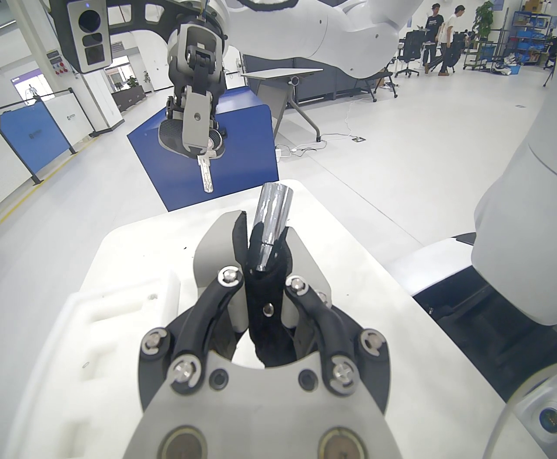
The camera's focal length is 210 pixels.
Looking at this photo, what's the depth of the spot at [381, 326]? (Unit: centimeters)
29.0 cm

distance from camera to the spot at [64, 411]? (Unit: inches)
9.2 in

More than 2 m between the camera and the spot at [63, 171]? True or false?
true

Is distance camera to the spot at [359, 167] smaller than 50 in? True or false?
false

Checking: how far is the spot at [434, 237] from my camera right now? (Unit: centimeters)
117.8 cm

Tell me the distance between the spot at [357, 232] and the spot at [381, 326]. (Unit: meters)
1.108 m

